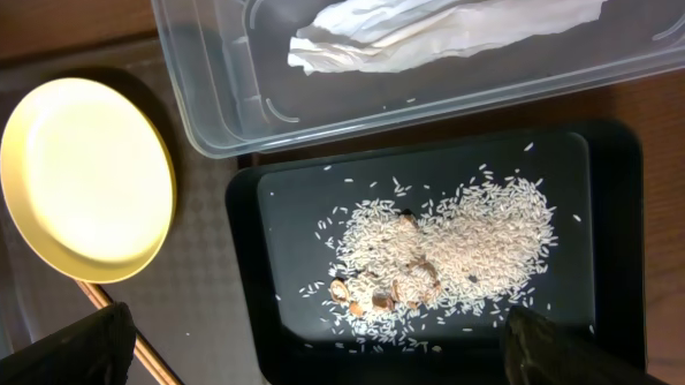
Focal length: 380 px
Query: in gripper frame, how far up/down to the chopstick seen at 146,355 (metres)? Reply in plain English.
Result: The gripper's vertical error to the chopstick seen at 146,355, expressed in its own frame, is 0.229 m down.
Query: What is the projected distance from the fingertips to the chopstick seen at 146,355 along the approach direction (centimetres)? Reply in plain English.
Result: The fingertips would draw level with the chopstick seen at 146,355 after a forward move of 20.5 cm.
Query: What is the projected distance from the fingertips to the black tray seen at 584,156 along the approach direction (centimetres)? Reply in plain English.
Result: The fingertips would draw level with the black tray seen at 584,156 after a forward move of 17.7 cm.
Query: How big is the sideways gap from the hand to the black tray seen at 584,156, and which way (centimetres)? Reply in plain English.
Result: For the fingers to line up with the black tray seen at 584,156, the hand should shift 18.8 cm to the right.
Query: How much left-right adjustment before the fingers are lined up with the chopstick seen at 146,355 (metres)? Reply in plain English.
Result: The off-center distance of the chopstick seen at 146,355 from the gripper centerline is 0.170 m to the left.
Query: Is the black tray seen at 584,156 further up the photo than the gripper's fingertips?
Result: Yes.
